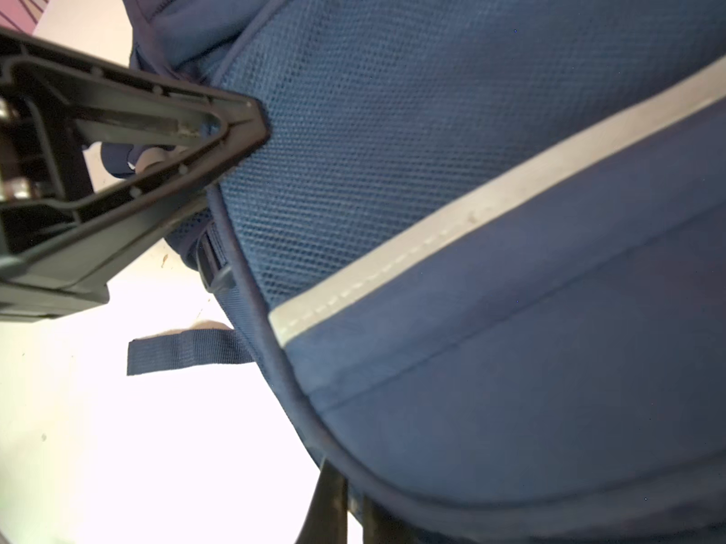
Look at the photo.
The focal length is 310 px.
> distance camera the spot at 101,323
A) 12.6 centimetres B) 24.9 centimetres C) 6.3 centimetres
B
> Is the spot at 636,215 nearer to the point the photo was taken from than the spot at 379,132?
A) Yes B) No
A
> What is the distance between the camera and the spot at 205,150?
A) 9.9 centimetres B) 14.6 centimetres
A
> how far between the spot at 379,132 and the spot at 3,266
A) 15.7 centimetres B) 10.0 centimetres C) 24.6 centimetres
B
> What is the depth value of the spot at 3,266?
A) 1.6 centimetres B) 0.7 centimetres C) 7.5 centimetres D) 3.4 centimetres
C
